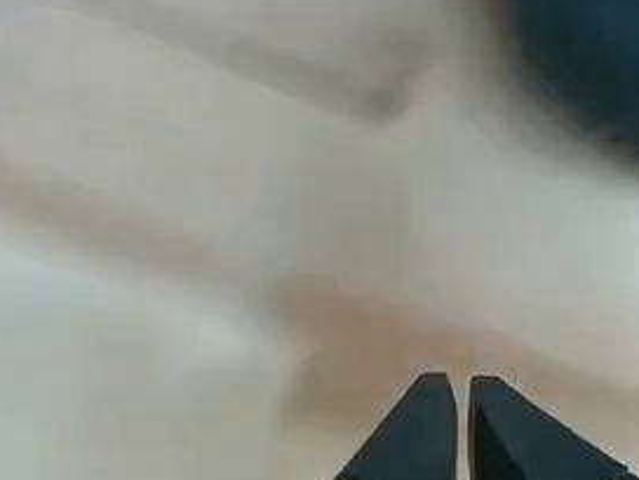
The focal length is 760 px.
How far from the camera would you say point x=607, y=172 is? 14.4 cm
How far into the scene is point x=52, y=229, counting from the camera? 14.7 cm
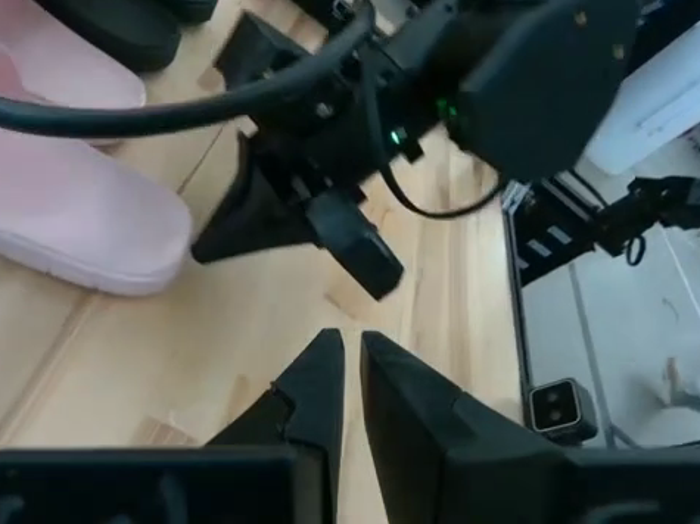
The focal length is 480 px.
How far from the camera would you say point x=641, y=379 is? 277.9 cm
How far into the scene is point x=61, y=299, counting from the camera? 25.2 cm
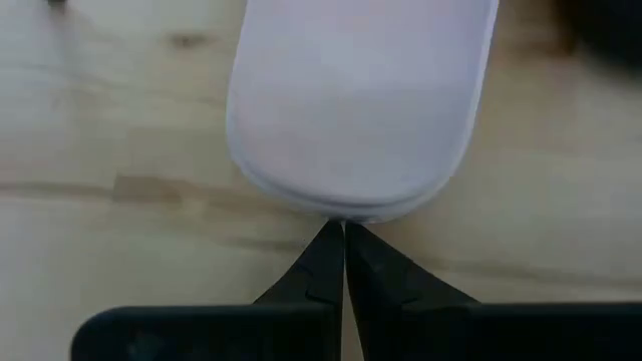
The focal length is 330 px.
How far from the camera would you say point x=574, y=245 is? 10.8 cm
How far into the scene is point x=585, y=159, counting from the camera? 11.2 cm
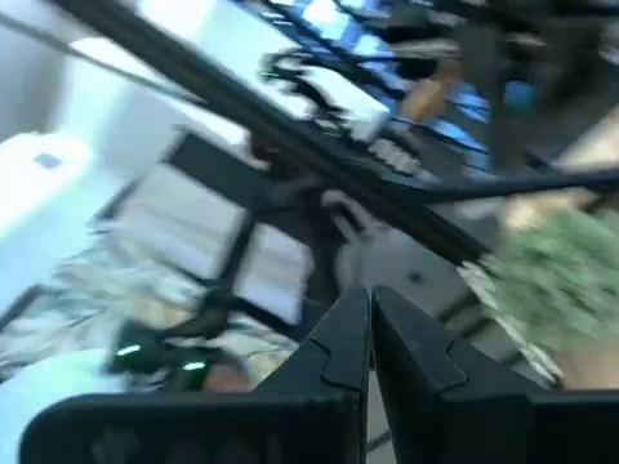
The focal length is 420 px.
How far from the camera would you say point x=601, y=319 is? 35.2 cm
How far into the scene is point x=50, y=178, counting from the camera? 333.4 cm
